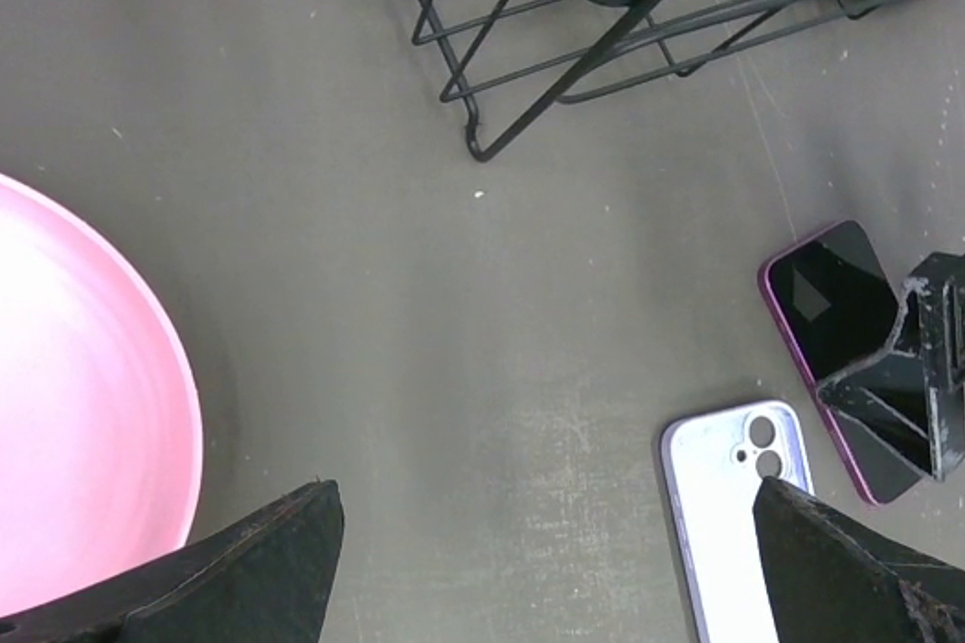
- If this photo were printed as a transparency, would the phone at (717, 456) appear on the right or left when viewed face-down?
A: left B: right
- A: left
- Would a small move of the gripper to the camera's left take it farther from the phone?
A: no B: yes
- B: yes
